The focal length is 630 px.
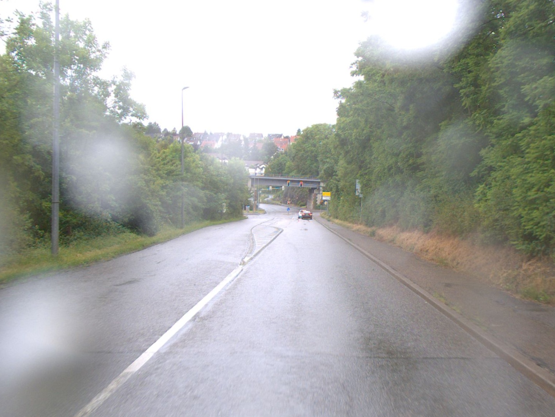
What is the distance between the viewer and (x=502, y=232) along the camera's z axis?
15402 millimetres

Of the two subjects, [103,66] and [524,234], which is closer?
[524,234]

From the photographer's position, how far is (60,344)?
288 inches

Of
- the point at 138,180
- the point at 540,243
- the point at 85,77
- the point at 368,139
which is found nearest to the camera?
the point at 540,243

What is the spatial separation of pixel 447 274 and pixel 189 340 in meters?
9.10

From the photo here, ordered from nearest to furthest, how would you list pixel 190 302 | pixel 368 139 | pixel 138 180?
pixel 190 302
pixel 138 180
pixel 368 139

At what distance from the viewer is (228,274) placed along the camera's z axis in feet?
47.6

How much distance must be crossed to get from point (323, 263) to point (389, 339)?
1037cm

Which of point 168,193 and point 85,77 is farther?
point 168,193

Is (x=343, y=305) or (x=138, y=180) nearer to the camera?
(x=343, y=305)

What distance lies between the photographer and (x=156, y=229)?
36022 millimetres

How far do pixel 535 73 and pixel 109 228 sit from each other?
22.2 meters

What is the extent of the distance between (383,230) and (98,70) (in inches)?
749

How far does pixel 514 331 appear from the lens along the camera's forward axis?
7.66 meters

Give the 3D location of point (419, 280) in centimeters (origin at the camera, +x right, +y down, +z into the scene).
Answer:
(296, 144, 1290)

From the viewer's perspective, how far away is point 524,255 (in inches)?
557

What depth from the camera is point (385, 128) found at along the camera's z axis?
36956mm

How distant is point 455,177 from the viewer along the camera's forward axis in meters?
23.1

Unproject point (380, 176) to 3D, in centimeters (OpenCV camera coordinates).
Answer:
(645, -190, 3878)

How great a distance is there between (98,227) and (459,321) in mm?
24069

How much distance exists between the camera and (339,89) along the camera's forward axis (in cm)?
3164

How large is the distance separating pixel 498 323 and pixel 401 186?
27.4 metres

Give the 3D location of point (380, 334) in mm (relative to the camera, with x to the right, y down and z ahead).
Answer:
(1299, 1516, 7814)
